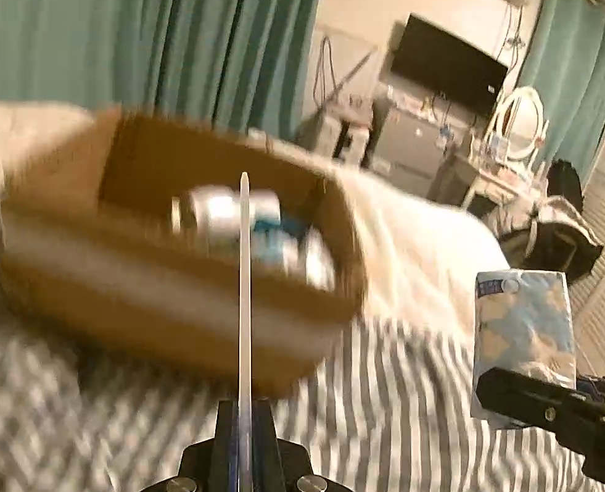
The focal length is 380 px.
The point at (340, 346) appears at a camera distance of 0.39 m.
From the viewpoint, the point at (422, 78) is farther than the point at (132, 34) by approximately 0.46 m.
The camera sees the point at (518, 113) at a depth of 2.17 m.
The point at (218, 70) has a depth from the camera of 2.24 m.
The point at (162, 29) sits 2.03 m from the camera.
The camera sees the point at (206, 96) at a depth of 2.32 m.
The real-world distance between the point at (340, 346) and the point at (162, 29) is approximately 2.40 m.
